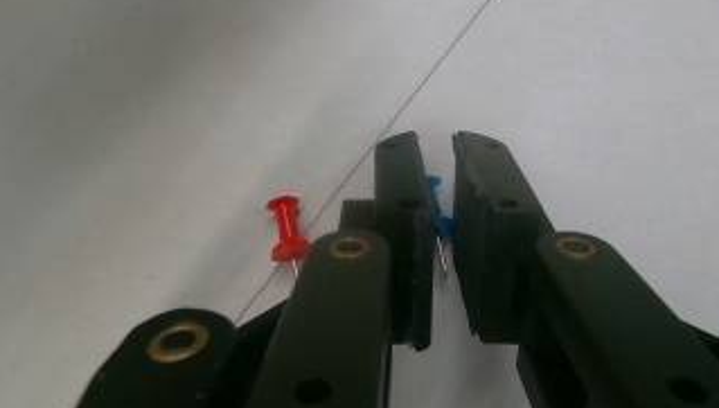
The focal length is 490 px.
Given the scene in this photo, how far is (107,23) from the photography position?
12.9 cm

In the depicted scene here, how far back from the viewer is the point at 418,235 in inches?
3.26

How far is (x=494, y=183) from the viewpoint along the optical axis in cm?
8.5

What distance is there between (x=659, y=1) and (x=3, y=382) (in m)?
0.178

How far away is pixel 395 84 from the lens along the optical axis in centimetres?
12.0

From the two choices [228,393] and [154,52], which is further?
[154,52]

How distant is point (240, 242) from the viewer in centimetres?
11.1

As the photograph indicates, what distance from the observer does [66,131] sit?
12.2cm

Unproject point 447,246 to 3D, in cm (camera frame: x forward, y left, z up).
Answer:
(10.1, -1.8, -0.9)

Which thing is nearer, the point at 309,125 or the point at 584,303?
the point at 584,303

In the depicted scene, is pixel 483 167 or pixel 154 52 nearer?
pixel 483 167

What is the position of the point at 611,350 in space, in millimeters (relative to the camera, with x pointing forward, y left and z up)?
(54, -30, -17)

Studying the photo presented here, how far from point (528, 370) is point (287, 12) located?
4.01 inches

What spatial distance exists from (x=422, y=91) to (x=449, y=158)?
0.019 metres

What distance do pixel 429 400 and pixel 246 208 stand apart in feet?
0.190

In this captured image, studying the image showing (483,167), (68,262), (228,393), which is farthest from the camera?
(68,262)

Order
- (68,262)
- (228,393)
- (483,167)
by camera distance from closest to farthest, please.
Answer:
(228,393)
(483,167)
(68,262)

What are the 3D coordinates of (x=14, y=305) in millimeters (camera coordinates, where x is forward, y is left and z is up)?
(111, 74, -22)

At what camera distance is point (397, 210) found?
8.3 centimetres

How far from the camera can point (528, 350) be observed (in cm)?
8.2

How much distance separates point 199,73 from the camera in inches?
4.88

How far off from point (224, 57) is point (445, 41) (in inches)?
2.16
